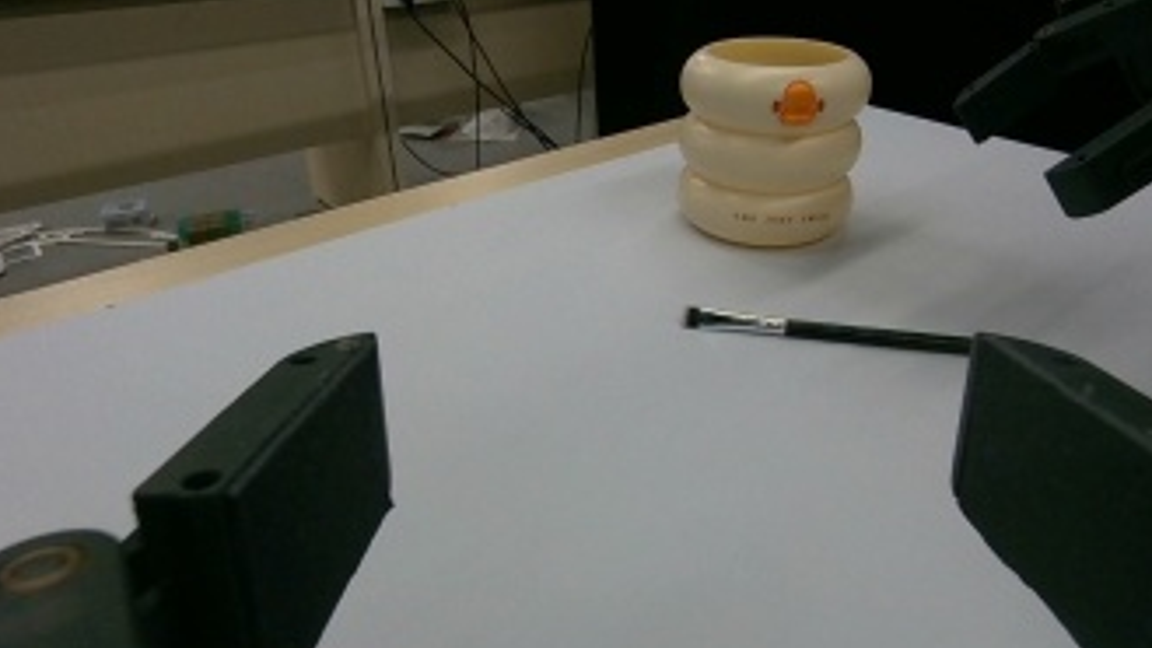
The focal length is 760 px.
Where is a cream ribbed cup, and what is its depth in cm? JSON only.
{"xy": [775, 141], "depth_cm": 39.7}
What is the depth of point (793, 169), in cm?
40.1
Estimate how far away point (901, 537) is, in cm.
25.1
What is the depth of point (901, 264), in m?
0.422
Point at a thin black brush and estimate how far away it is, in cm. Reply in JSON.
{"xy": [824, 331], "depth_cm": 35.4}
